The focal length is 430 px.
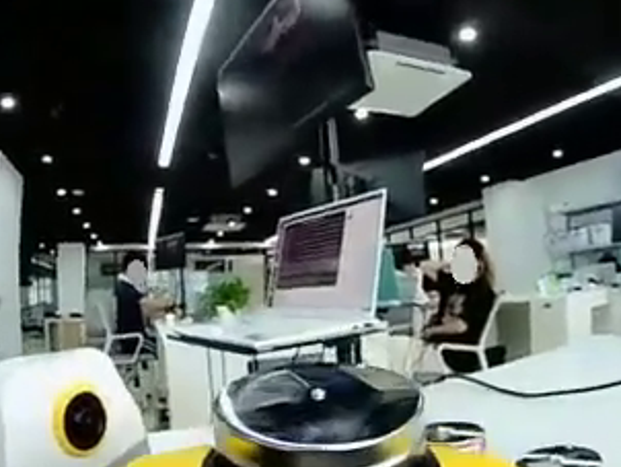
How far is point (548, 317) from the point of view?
299.6cm

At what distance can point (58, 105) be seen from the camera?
373.8cm

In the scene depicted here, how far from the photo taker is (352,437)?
0.289 ft

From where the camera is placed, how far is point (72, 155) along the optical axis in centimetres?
481.1

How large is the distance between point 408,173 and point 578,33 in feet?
8.195

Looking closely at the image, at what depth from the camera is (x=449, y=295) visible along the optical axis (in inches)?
102.81

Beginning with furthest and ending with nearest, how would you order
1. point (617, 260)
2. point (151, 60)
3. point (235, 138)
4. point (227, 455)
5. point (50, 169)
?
point (50, 169) > point (617, 260) > point (151, 60) > point (235, 138) > point (227, 455)

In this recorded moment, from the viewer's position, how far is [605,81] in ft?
9.794

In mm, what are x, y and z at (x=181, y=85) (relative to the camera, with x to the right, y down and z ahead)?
(-967, -1122, 3046)

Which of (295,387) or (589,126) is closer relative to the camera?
(295,387)

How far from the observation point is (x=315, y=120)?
0.780 meters

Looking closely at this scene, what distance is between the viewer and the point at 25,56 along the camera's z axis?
2.871 meters

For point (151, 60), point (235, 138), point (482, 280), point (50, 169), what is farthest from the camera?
point (50, 169)

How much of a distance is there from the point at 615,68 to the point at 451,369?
3.407 m

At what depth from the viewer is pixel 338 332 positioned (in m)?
0.687

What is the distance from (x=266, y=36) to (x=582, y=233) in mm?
5256

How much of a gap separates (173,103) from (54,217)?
3613 millimetres

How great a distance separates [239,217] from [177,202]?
96.5cm

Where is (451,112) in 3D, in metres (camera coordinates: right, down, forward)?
(1.526, -1.340, 4.450)

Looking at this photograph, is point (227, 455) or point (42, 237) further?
point (42, 237)

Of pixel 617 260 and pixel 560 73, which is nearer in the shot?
pixel 560 73

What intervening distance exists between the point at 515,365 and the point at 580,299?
9.298 ft

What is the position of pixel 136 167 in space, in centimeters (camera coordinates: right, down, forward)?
(-228.8, -88.5, 537.6)
